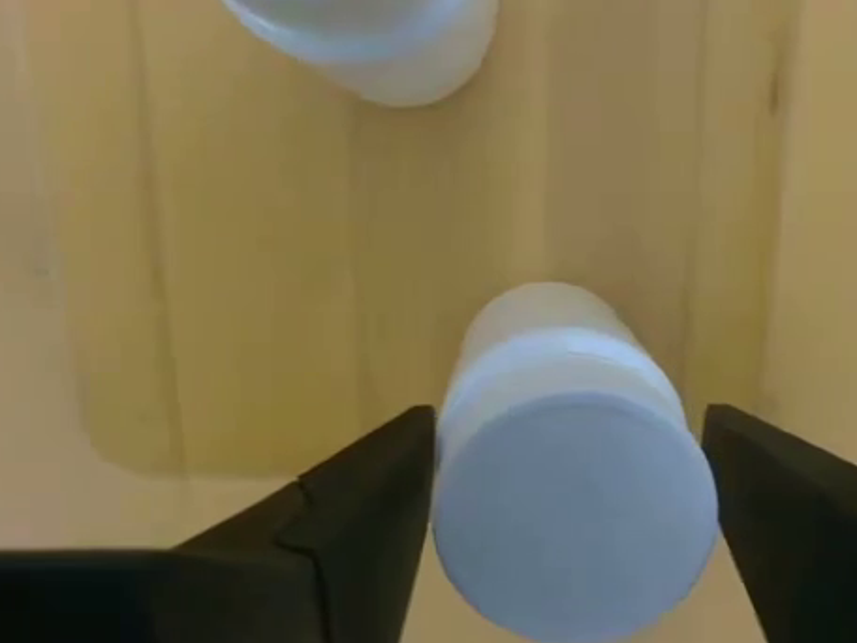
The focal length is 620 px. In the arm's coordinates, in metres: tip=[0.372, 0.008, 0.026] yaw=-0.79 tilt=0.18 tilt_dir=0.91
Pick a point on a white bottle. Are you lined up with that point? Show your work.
White bottle: at (568, 459)
Going straight down, the gripper lands at: (574, 428)
Offset right in the picture ≈ -0.003 m
Offset up in the picture ≈ 0.008 m (measured parallel to the ground, though from here the point appears below the landing spot)
Picture right, in the arm's axes = (cos(yaw), sin(yaw)) = (cos(-0.79), sin(-0.79)) = (0.704, -0.710)
Picture up, in the arm's axes = (-sin(yaw), cos(yaw)) = (0.710, 0.704)
Move = offset right × picture right + offset up × picture up = -0.003 × (0.704, -0.710) + 0.008 × (0.710, 0.704) = (0.004, 0.008) m
New position = tip + move = (0.372, 0.008) + (0.004, 0.008) = (0.376, 0.016) m
Length of the move = √(0.004² + 0.008²) = 0.009 m
Lined up (within 0.02 m)? 0.009 < 0.02, so yes
